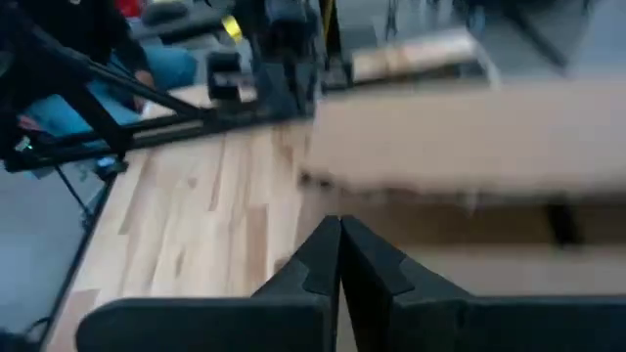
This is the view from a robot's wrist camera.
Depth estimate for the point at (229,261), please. The point at (229,261) sits about 46.4 centimetres away.
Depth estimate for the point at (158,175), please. The point at (158,175) sits about 60.4 centimetres away.
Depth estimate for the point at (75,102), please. The point at (75,102) sits about 52.5 centimetres away.
